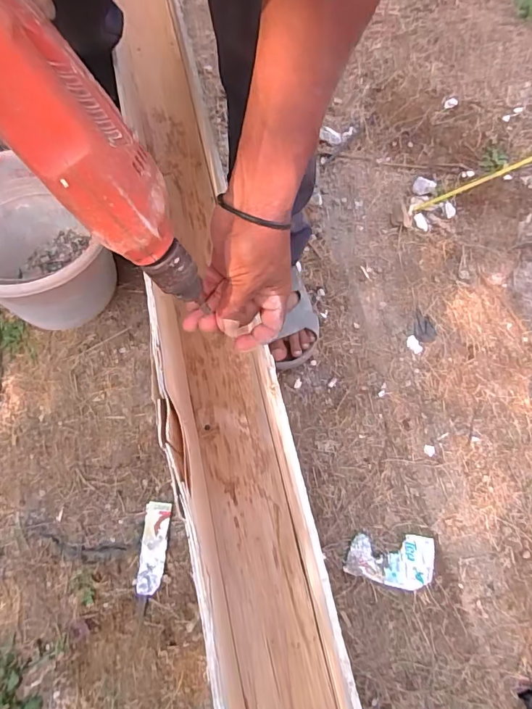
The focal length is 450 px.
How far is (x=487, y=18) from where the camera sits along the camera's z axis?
108.4cm

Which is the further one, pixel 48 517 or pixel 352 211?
pixel 352 211

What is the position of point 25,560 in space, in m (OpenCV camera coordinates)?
(-0.359, 0.306, 0.674)

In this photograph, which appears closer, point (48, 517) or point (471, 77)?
point (48, 517)

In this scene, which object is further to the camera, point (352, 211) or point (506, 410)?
point (352, 211)

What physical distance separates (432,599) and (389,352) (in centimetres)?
37.2

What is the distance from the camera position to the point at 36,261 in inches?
33.63

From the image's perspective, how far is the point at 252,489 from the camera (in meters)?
0.607

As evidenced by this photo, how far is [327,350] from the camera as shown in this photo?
2.584 ft

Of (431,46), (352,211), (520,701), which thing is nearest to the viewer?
(520,701)

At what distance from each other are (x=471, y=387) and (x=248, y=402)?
0.366 metres

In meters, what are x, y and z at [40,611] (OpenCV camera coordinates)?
(-0.323, 0.368, 0.649)

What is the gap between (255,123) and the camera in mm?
327

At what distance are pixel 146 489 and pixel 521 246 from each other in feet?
2.534

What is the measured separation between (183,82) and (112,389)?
0.659m

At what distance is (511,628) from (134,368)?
67.7 cm

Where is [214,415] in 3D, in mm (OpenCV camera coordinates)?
(-73, 87, 647)

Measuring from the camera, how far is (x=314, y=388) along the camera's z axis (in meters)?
0.757

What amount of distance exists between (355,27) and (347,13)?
11 mm

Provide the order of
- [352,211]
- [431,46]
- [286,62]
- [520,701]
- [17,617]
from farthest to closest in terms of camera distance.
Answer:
1. [431,46]
2. [352,211]
3. [17,617]
4. [520,701]
5. [286,62]

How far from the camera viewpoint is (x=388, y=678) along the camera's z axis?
0.605m

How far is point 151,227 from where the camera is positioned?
284mm

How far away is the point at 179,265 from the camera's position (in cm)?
31.7
